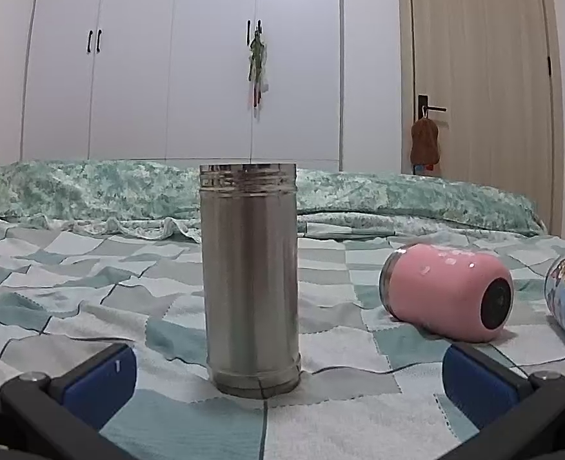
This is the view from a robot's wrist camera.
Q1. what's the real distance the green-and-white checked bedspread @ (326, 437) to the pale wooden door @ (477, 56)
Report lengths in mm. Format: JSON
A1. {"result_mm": 2440}

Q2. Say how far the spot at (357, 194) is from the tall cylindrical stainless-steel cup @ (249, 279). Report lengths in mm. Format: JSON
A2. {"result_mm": 894}

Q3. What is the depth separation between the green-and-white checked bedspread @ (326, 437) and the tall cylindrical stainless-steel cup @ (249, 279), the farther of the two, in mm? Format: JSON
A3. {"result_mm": 62}

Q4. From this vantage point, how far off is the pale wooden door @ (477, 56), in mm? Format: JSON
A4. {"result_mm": 2228}

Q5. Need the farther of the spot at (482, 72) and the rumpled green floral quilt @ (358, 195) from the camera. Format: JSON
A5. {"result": "spot at (482, 72)"}

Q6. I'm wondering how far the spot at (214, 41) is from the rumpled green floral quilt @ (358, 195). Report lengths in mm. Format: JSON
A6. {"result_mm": 1498}

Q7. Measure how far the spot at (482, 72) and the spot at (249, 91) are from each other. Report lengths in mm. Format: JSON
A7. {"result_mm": 1194}

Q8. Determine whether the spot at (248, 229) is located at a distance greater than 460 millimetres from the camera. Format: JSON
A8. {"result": false}

